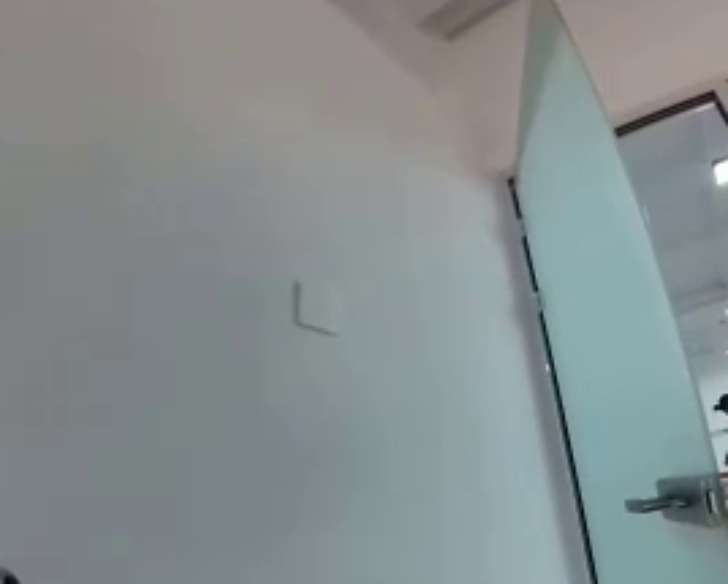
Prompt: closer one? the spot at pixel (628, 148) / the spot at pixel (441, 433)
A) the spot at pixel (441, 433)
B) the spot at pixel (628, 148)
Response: A

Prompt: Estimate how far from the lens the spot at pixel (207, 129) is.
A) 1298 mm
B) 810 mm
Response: B

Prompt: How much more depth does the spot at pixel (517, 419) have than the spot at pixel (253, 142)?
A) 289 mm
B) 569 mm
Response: A

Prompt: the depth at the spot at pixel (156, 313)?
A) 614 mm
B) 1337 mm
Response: A

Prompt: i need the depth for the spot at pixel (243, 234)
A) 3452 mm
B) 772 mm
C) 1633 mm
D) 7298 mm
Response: B

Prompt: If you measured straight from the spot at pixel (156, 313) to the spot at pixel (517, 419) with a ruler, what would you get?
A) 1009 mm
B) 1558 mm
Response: A

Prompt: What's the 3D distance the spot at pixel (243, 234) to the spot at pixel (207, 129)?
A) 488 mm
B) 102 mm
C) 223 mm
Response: C

